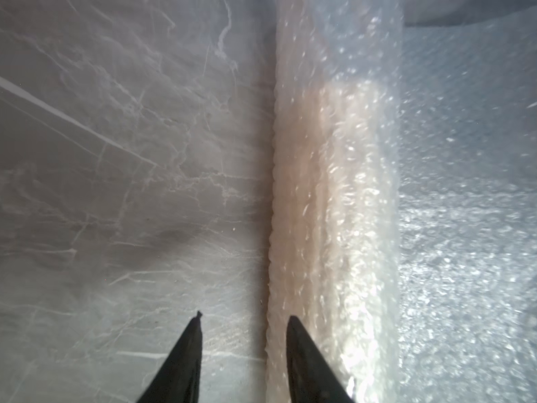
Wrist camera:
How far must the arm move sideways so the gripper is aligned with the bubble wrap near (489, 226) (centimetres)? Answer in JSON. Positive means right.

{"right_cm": 20.5}

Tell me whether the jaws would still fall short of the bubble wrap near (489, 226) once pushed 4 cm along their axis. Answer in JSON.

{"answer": true}

